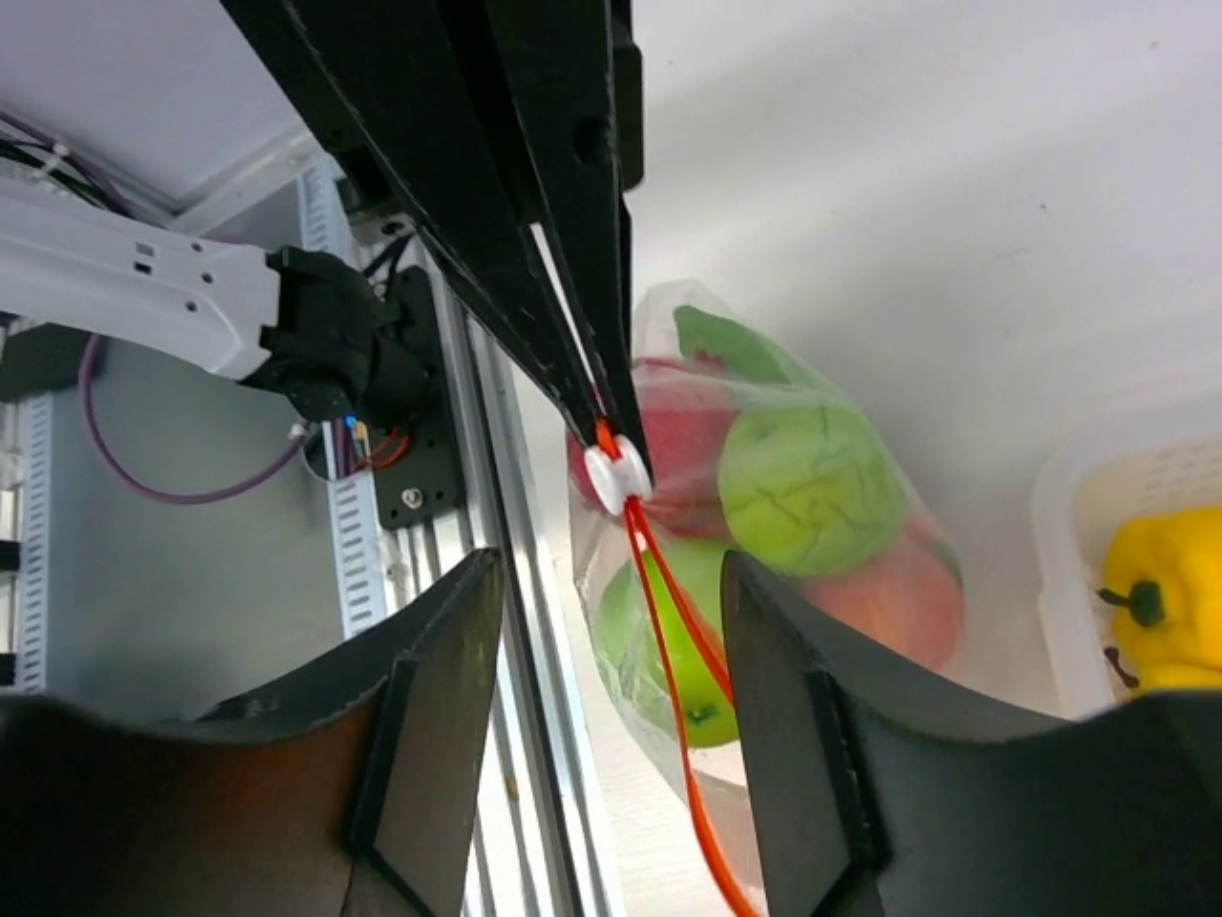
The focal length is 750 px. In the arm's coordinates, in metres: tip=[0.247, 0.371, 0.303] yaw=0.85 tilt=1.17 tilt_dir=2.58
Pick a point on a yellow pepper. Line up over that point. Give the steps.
Yellow pepper: pixel (1165, 558)
Spot straight below the gripper: (811, 633)
Offset right in the image ~ 0.153 m
Offset up in the image ~ 0.021 m
Image right, in the arm's axes = (cos(yaw), sin(yaw)) = (cos(0.85), sin(0.85)) = (0.660, 0.751)
Image up, in the arm's axes = (-sin(yaw), cos(yaw)) = (-0.751, 0.660)
Move = offset right * image right + offset up * image up = 0.153 * (0.660, 0.751) + 0.021 * (-0.751, 0.660) = (0.085, 0.129) m
Goal = tip + move = (0.247, 0.371) + (0.085, 0.129) = (0.332, 0.500) m
Distance to move = sqrt(0.085**2 + 0.129**2) = 0.154 m
Lined up before moving (within 0.02 m)? 0.154 >= 0.02, so no
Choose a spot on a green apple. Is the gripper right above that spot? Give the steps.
Green apple: pixel (808, 478)
Spot straight below the gripper: (811, 633)
Offset right in the image ~ 0.024 m
Offset up in the image ~ 0.046 m
Image right, in the arm's axes = (cos(yaw), sin(yaw)) = (cos(0.85), sin(0.85)) = (0.660, 0.751)
Image up, in the arm's axes = (-sin(yaw), cos(yaw)) = (-0.751, 0.660)
Move = offset right * image right + offset up * image up = 0.024 * (0.660, 0.751) + 0.046 * (-0.751, 0.660) = (-0.019, 0.048) m
Goal = tip + move = (0.247, 0.371) + (-0.019, 0.048) = (0.228, 0.419) m
Distance to move = sqrt((-0.019)**2 + 0.048**2) = 0.052 m
Lined up (within 0.02 m)? 0.052 >= 0.02, so no
